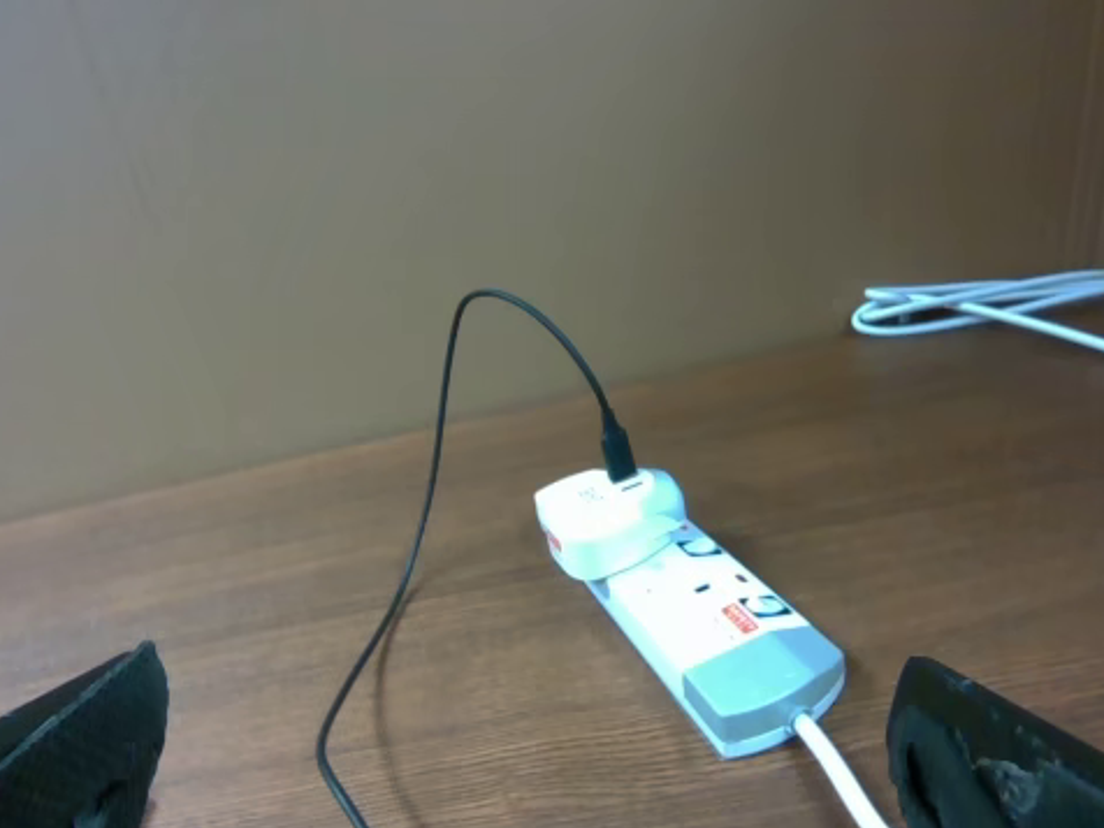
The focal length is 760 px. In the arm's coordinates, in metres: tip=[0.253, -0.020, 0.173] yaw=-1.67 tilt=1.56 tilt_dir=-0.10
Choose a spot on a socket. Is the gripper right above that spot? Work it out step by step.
Socket: at (717, 638)
Spot straight below the gripper: below the image
Error right in the image ≈ 0.048 m
Error up in the image ≈ 0.176 m
Image right, in the arm's axes = (cos(yaw), sin(yaw)) = (cos(-1.67), sin(-1.67)) = (-0.099, -0.995)
Image up, in the arm's axes = (-sin(yaw), cos(yaw)) = (0.995, -0.099)
Move = error right × image right + error up × image up = 0.048 × (-0.099, -0.995) + 0.176 × (0.995, -0.099) = (0.170, -0.065) m
New position = tip + move = (0.253, -0.020) + (0.170, -0.065) = (0.423, -0.085) m
Distance to move = √(0.170² + (-0.065)²) = 0.182 m
Lined up (within 0.02 m)? 0.182 ≥ 0.02, so no
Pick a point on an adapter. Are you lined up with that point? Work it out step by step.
Adapter: at (604, 520)
Spot straight below the gripper: below the image
Error right in the image ≈ 0.008 m
Error up in the image ≈ 0.238 m
Image right, in the arm's axes = (cos(yaw), sin(yaw)) = (cos(-1.67), sin(-1.67)) = (-0.099, -0.995)
Image up, in the arm's axes = (-sin(yaw), cos(yaw)) = (0.995, -0.099)
Move = error right × image right + error up × image up = 0.008 × (-0.099, -0.995) + 0.238 × (0.995, -0.099) = (0.236, -0.032) m
New position = tip + move = (0.253, -0.020) + (0.236, -0.032) = (0.489, -0.052) m
Distance to move = √(0.236² + (-0.032)²) = 0.238 m
Lined up (within 0.02 m)? 0.238 ≥ 0.02, so no
